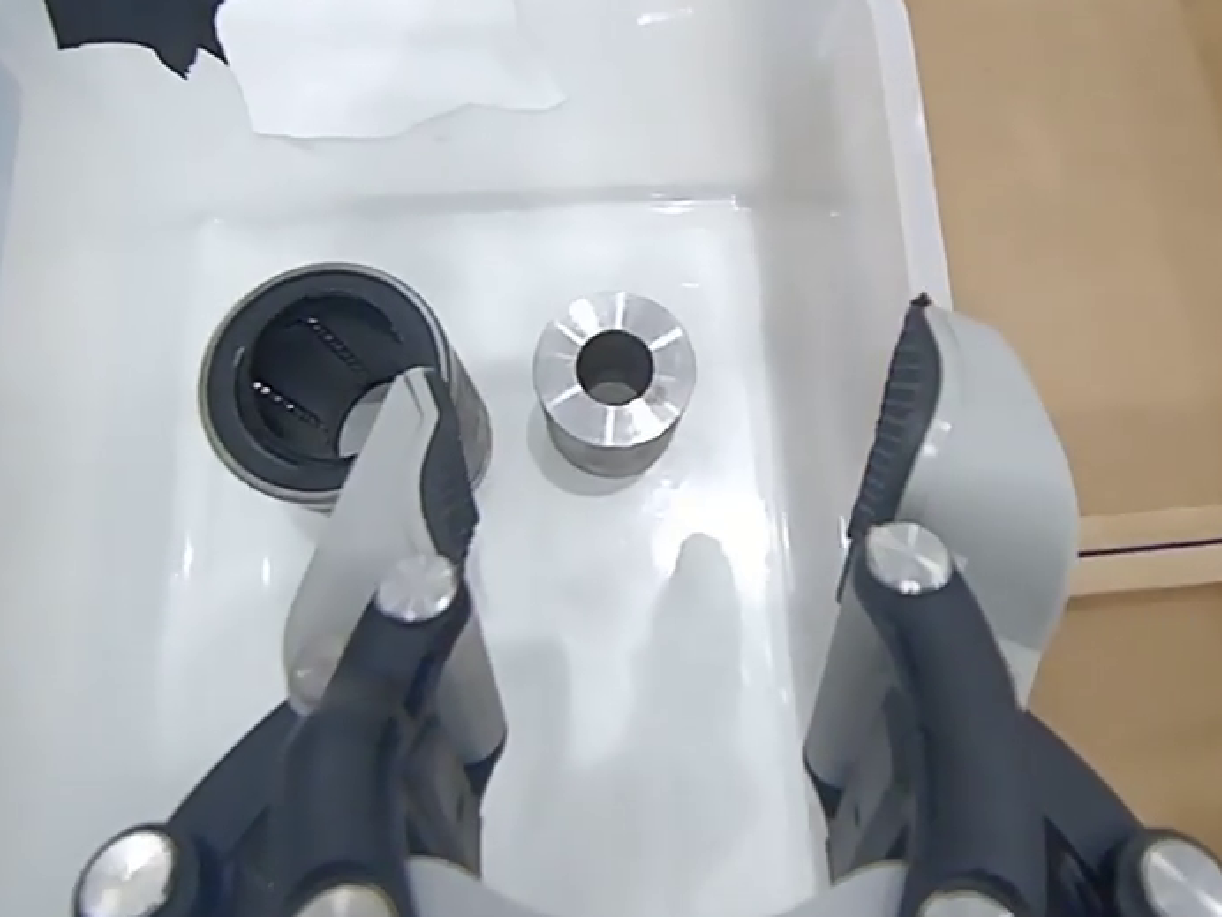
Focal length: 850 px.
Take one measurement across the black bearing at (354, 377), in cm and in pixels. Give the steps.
Physical size ≈ 5.3 cm
Endpoints: (199, 409), (455, 357)
Size in pixels = √((455 − 199)² + (409 − 357)²) = 261 px
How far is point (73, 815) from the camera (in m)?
0.209
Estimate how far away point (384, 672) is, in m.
0.080
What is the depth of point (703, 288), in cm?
26.3
